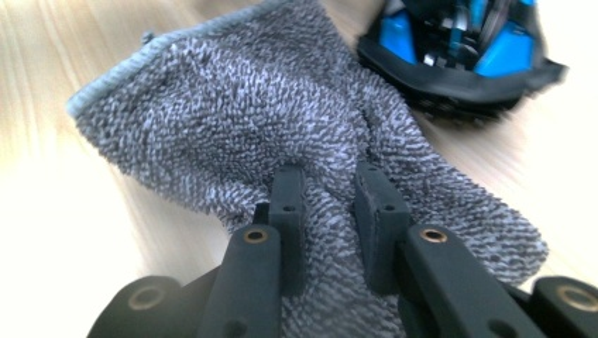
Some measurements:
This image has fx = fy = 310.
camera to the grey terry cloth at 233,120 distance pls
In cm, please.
9.6 cm.
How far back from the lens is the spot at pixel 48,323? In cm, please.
11.1 cm.
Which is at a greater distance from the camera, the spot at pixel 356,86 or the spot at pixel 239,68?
The spot at pixel 356,86.
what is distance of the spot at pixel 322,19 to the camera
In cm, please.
13.5 cm.
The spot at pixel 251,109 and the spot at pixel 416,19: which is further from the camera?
The spot at pixel 416,19.
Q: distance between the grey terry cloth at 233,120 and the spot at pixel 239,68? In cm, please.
1.8 cm.
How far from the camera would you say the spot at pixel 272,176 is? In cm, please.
10.0 cm.
